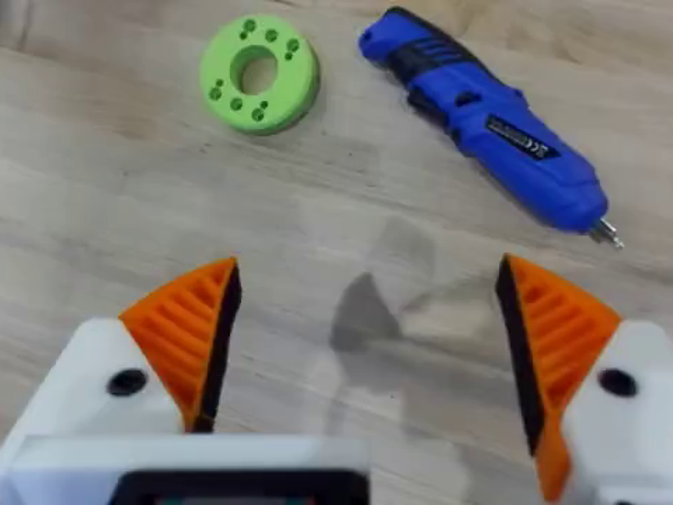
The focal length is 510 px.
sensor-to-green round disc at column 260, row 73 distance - 40.4 centimeters.
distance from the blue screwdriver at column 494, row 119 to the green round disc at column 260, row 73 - 18.8 centimeters.
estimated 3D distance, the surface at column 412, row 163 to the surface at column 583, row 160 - 11.7 centimeters.
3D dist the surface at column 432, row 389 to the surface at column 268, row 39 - 28.6 centimeters.
